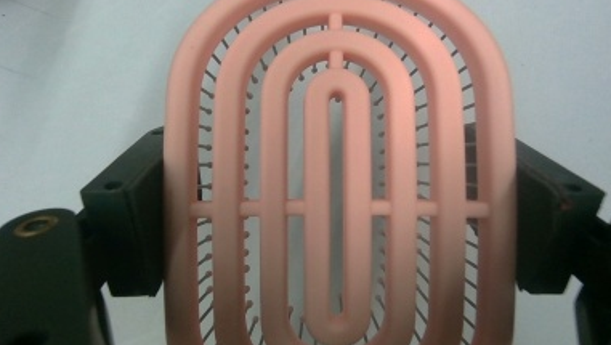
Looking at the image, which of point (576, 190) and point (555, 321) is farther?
point (555, 321)

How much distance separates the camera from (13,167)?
0.162 meters

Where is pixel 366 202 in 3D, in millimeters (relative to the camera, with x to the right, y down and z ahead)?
(12, 6, 71)

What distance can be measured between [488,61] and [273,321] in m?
0.068

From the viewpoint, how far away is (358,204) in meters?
0.071

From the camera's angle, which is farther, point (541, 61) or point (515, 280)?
point (541, 61)

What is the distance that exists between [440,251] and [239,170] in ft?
0.143

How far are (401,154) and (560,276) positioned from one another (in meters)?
0.038

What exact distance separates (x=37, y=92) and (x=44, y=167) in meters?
0.035

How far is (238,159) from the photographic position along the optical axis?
72 millimetres

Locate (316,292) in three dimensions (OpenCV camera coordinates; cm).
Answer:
(0.2, 2.5, 7.2)

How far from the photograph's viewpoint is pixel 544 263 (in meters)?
0.063

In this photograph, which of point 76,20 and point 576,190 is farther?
point 76,20

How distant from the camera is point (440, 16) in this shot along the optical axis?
0.237ft

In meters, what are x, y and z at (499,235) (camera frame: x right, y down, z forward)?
(0.038, 0.012, 0.067)

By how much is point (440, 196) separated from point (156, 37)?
0.144 m

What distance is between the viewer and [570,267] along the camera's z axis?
6.4cm

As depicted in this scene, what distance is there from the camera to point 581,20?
5.59 inches

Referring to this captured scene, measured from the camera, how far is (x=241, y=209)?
0.231ft

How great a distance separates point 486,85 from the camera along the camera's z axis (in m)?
0.069
